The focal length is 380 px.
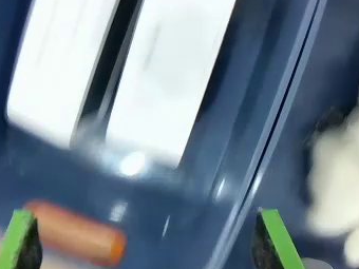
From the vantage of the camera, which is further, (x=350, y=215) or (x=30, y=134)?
(x=30, y=134)

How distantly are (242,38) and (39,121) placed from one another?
0.151m

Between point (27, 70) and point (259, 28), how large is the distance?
160 mm

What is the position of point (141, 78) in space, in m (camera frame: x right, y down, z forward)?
(-0.024, -0.035, 0.235)

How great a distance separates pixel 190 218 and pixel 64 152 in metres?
0.120

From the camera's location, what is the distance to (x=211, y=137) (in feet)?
0.958

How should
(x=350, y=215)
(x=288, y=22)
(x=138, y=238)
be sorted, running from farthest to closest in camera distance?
(x=138, y=238) > (x=350, y=215) > (x=288, y=22)

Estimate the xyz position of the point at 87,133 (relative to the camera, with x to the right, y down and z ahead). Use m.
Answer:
(-0.076, 0.000, 0.308)

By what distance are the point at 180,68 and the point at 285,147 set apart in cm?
11.2

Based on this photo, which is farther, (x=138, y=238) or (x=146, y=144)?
(x=138, y=238)

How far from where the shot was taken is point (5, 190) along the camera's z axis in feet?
0.939

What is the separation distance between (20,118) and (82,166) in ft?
0.321

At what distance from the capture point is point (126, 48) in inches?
10.25

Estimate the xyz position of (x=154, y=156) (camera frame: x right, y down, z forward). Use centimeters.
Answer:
(-1.6, 1.5, 25.1)

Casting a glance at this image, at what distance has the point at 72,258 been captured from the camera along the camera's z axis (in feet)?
0.822

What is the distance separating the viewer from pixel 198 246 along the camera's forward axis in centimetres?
26.4

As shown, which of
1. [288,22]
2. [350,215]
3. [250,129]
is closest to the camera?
[288,22]

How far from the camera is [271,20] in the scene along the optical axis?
0.811 ft

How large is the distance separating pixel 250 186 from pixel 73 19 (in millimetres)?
137

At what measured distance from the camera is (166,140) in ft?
0.804

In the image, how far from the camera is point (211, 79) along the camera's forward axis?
27.8 centimetres

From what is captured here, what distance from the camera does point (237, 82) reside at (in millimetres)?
276

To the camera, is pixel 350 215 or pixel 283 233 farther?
pixel 350 215
